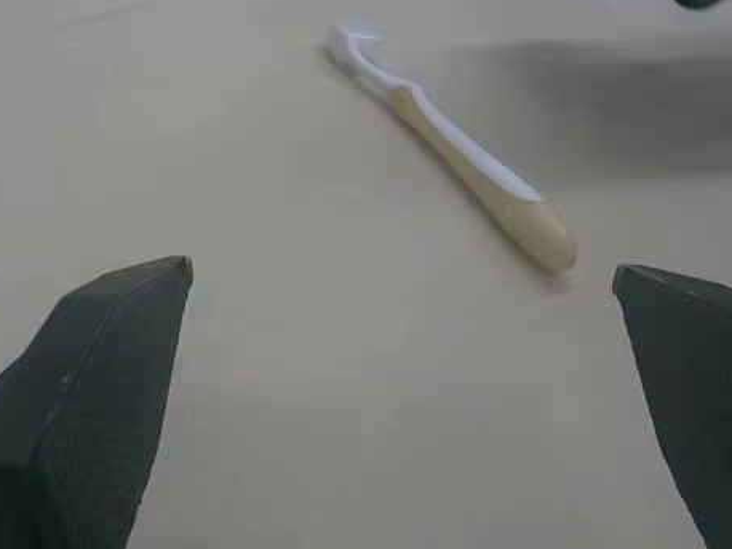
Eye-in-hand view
How far from the camera would you say the toothbrush located at x=449, y=147 is? (in m) 0.227
How far is the spot at pixel x=346, y=125 from me, looking through this camera? (in m) 0.249
Depth estimate for the spot at pixel x=136, y=302, please. (in m) 0.079
So how far away from us is the spot at pixel x=379, y=107 in this picture? (in m) 0.262
Distance of the spot at pixel x=160, y=353 from the lens? (in m) 0.089
What is the depth value of the spot at pixel x=643, y=348? (in m) 0.097
